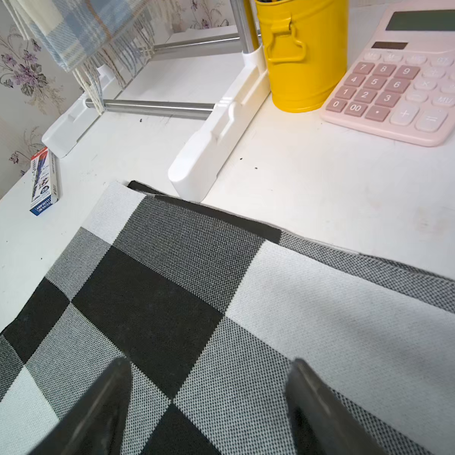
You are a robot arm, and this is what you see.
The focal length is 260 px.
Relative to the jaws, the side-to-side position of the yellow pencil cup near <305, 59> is 10.4 cm to the right.
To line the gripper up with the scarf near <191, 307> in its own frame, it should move 1.2 cm to the left and 7.9 cm down.
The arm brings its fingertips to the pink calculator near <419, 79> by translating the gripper 20.7 cm to the right, 9.7 cm up and 21.8 cm forward.
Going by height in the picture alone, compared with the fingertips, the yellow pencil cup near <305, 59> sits higher.
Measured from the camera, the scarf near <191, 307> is 23.5 cm away.
